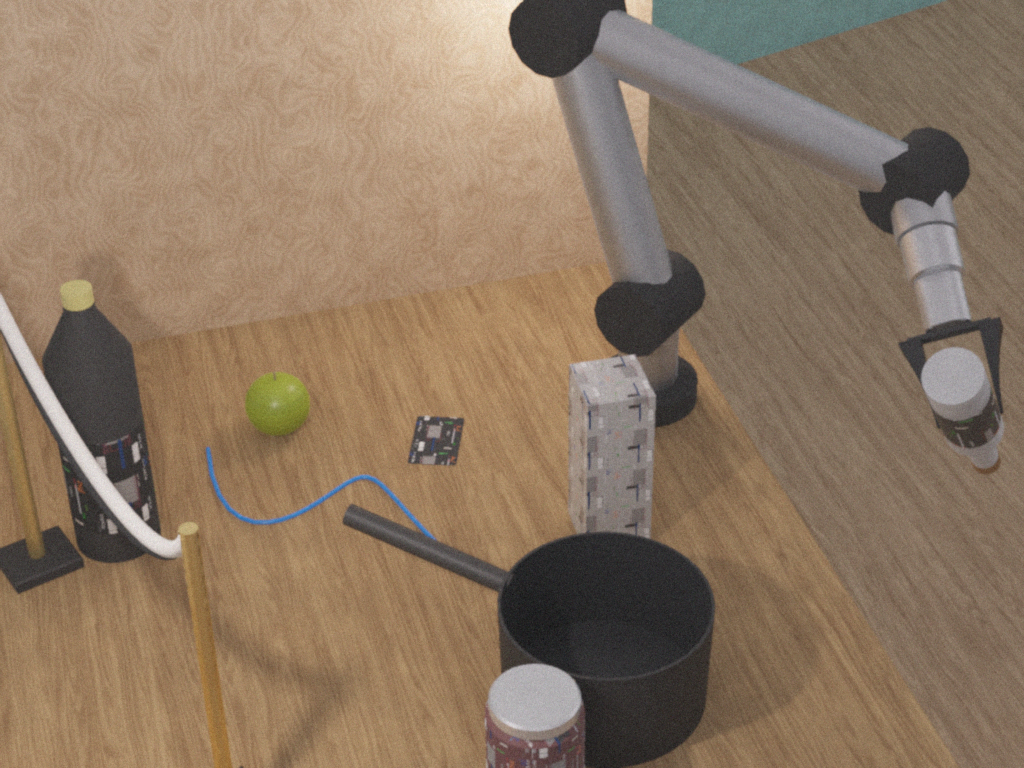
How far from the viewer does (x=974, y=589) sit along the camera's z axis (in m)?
3.29

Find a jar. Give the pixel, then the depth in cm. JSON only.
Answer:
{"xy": [534, 719], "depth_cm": 163.4}

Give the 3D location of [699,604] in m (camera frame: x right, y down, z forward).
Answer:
(0.176, 0.207, 1.830)

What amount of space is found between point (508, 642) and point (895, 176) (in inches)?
26.76

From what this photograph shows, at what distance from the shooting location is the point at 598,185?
2.06 meters

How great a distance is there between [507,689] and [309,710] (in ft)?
0.85

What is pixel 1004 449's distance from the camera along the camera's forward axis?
11.777ft

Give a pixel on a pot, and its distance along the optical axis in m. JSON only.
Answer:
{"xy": [596, 629], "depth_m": 1.915}

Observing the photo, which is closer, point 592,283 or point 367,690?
point 367,690

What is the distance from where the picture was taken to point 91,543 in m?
2.00

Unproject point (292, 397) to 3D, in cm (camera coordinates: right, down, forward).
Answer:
(-24.2, 1.5, 214.3)

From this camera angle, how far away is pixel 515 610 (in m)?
1.85

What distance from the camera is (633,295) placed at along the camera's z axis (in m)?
2.09

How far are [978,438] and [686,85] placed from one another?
0.47m

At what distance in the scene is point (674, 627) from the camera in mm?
1887

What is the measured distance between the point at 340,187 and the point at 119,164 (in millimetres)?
260

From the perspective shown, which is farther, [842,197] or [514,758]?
[842,197]

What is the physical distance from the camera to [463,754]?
70.45 inches

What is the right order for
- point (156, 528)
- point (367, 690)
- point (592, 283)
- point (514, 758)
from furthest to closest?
point (592, 283) > point (156, 528) > point (367, 690) > point (514, 758)
